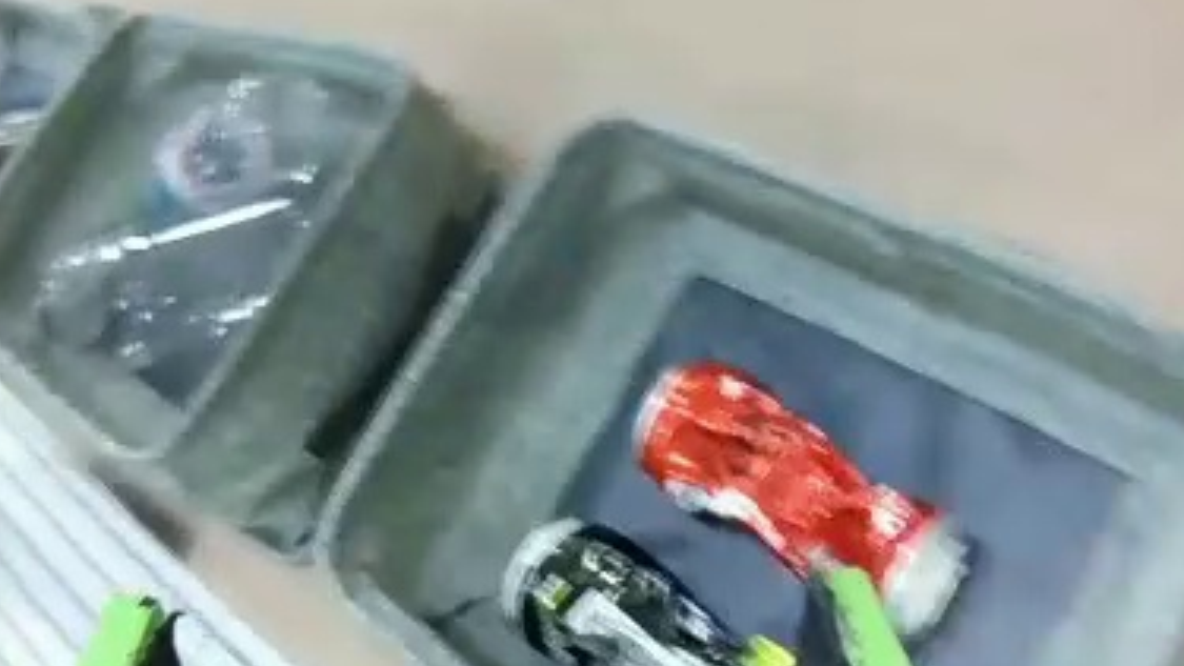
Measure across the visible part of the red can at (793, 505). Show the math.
Physical size ≈ 4.2 cm
Edge pixels: (767, 543), (835, 448)
Size in pixels = √((835 − 767)² + (543 − 448)²) = 117 px
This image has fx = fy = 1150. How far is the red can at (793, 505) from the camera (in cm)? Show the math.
Depth = focal length × physical size / size in pixels = 1150 × 4.2 / 117 = 41.3 cm
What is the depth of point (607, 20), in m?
0.58
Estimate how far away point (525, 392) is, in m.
0.50
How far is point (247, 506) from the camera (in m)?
0.51
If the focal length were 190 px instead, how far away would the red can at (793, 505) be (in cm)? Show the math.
Depth = focal length × physical size / size in pixels = 190 × 4.2 / 117 = 6.8 cm
